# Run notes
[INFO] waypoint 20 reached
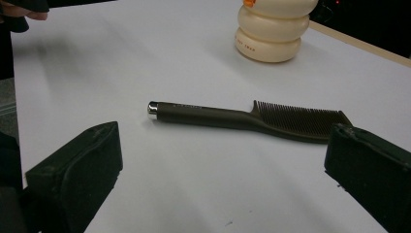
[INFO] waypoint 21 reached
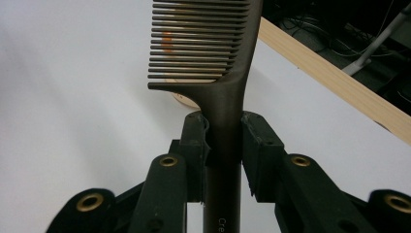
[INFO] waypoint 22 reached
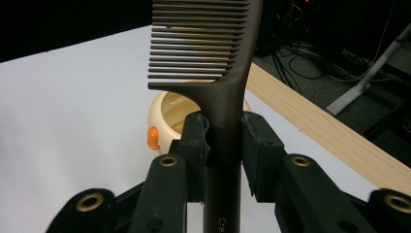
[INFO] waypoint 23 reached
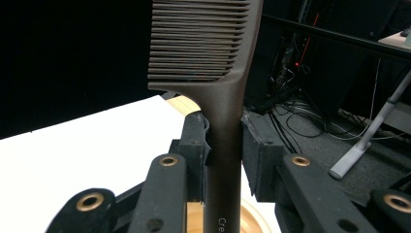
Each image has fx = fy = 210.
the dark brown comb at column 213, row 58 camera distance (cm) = 9
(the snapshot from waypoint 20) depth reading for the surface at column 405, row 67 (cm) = 32
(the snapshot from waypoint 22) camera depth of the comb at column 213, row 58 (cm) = 10
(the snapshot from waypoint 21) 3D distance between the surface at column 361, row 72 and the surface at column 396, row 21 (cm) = 34
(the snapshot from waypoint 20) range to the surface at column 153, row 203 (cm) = 16
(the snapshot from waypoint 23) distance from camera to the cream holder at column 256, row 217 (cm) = 16
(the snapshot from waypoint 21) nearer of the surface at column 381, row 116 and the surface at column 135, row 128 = surface at column 135, row 128
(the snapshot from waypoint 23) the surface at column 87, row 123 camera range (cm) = 39
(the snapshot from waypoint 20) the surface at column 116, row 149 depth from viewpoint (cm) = 8
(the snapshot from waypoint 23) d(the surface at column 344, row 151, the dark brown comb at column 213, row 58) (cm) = 163
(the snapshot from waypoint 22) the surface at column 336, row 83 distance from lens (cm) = 150
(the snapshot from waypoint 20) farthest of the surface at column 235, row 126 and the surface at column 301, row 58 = surface at column 301, row 58
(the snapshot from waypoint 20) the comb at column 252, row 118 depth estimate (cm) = 21
